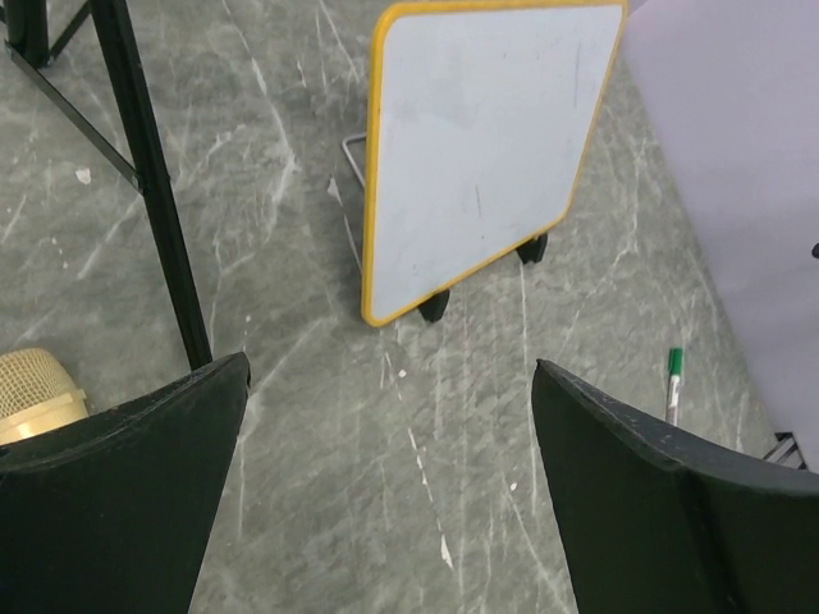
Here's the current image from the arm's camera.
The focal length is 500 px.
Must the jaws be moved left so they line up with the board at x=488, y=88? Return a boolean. false
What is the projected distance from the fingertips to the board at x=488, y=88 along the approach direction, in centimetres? 25.1 cm
